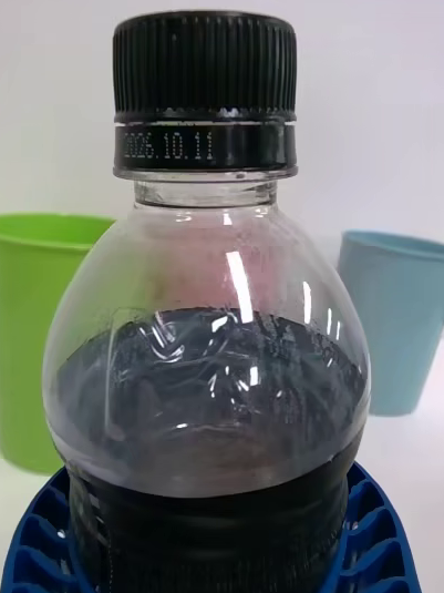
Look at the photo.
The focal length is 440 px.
the spot at column 421, row 449 camera depth (cm): 50.7
the spot at column 442, row 71 to the spot at column 57, row 141 dist (cm): 57.6
depth to the spot at column 442, row 71 (cm): 67.8
the spot at column 64, row 136 distance to camera (cm): 48.4
direct distance the spot at column 431, row 120–the spot at column 388, row 329 (cm): 37.4
farther of the spot at column 431, row 120 and the spot at column 57, row 141: spot at column 431, row 120
straight-line distance the spot at column 64, row 136 to the spot at column 421, row 449 (cm): 54.3
sensor-to-spot at column 425, row 365 distance (cm): 56.4
